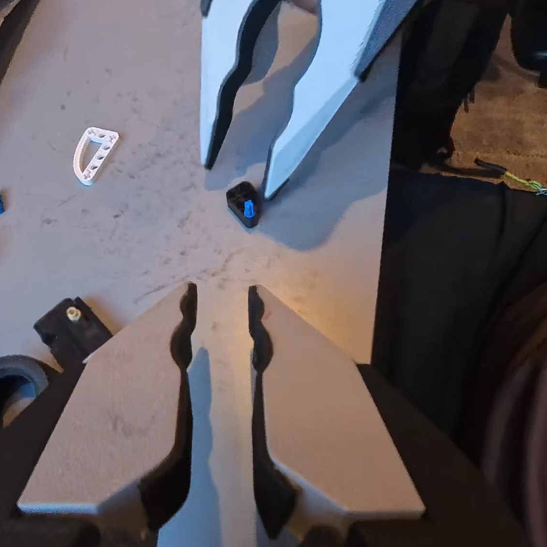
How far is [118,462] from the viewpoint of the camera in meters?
0.064

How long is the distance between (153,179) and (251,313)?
5.51 inches

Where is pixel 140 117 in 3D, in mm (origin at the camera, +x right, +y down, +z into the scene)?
(-87, -98, 256)

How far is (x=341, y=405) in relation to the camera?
0.082 metres

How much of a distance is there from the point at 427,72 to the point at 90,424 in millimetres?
955

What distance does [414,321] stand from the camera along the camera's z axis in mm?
285

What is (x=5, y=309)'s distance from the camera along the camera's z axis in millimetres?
188

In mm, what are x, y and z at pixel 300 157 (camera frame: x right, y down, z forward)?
(11, -54, 200)

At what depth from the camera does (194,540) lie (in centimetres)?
13.9

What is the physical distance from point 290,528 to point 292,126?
16.7 cm

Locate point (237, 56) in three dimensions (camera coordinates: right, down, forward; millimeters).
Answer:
(-18, -98, 193)

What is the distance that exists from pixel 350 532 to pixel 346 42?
0.179 m

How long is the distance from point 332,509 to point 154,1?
365 millimetres

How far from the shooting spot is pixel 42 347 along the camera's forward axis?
0.585 ft

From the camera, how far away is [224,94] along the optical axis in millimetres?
201

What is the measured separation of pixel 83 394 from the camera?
0.254 feet

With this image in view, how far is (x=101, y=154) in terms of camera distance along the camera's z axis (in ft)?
0.780
